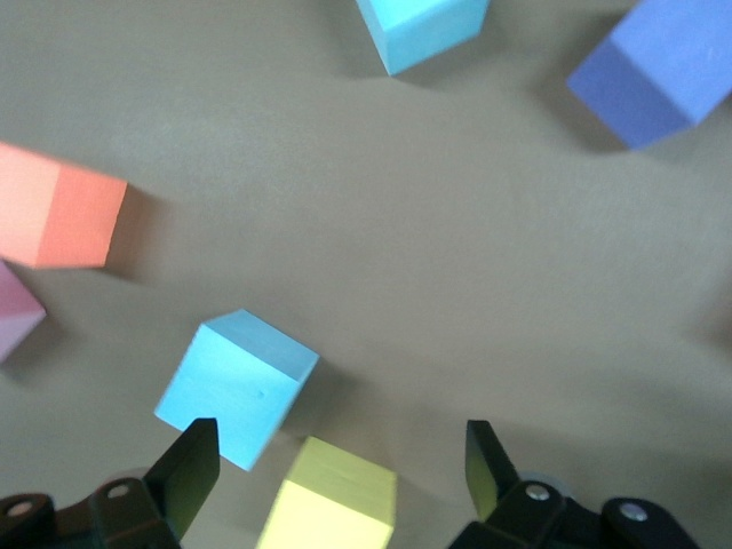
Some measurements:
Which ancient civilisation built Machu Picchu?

The Inca

Which one's further back, point (528, 413) or point (682, 95)? Tell me briefly.

Point (528, 413), I'd say.

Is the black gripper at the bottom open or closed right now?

It is open, with its two fingers spread apart.

Taking 8.4 in as the threshold, is point (466, 527) beyond it from the camera? Answer yes or no.

no

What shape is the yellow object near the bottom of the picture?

Roughly a cube

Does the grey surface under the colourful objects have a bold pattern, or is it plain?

Plain, no bold pattern

Looking at this photo, what's the depth of point (257, 44)? Roughly is fine. Tell me briefly.

About 11 in from the camera.

Along the viewing direction, how far away is the yellow foam cube near (329, 503)? Roughly is fine. Answer in a sentence.

It's roughly 9 in from the lens.

